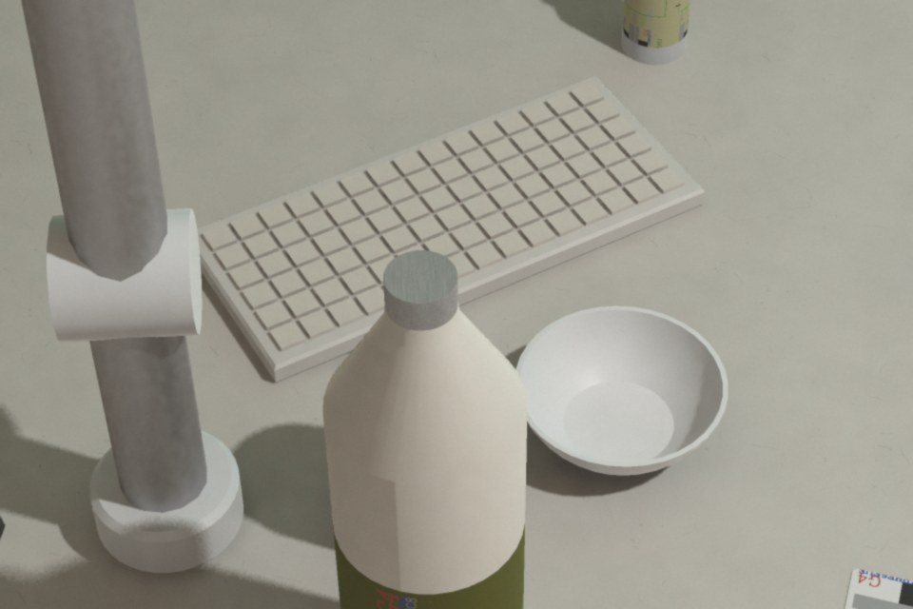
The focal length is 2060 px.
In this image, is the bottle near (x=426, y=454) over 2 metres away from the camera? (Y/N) N
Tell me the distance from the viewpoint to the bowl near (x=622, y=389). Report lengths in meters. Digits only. 1.19
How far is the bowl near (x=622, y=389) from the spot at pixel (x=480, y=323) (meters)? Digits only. 0.10
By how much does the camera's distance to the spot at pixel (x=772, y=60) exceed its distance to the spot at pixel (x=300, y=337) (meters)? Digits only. 0.19
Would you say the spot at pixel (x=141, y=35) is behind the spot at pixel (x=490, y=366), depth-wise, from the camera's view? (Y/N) Y
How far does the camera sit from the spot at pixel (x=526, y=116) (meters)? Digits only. 1.34
